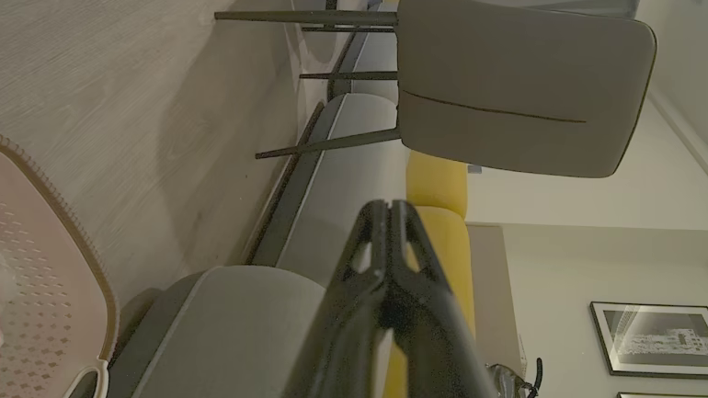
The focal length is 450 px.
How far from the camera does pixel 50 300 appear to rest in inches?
20.51

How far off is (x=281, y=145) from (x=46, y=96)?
0.83 m

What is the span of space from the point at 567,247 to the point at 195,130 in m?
2.24

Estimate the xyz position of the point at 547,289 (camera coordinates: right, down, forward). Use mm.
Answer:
(1067, 497, 2432)

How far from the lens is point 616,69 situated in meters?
0.81

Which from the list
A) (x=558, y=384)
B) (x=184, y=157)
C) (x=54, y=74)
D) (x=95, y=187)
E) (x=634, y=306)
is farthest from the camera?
(x=634, y=306)

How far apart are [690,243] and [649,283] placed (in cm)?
32.3

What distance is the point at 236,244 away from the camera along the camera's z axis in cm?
114.9

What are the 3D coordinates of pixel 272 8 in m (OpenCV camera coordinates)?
(-0.239, -0.558, 1.281)

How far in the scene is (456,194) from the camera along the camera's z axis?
2312mm

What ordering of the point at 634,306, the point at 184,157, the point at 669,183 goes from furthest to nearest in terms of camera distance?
1. the point at 669,183
2. the point at 634,306
3. the point at 184,157

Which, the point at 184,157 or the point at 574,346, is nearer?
the point at 184,157

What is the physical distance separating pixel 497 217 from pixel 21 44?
2.32 metres

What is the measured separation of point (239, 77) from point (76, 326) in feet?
2.41

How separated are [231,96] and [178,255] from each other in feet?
1.28

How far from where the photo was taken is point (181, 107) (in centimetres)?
88.3

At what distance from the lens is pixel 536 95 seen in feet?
2.96

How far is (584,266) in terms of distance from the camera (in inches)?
98.93

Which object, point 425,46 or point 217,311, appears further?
point 425,46

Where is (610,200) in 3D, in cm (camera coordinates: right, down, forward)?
(151.1, 1.4, 251.6)

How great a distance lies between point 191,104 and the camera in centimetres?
91.9

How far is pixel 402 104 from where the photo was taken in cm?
107.6

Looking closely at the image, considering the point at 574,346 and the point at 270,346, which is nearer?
the point at 270,346
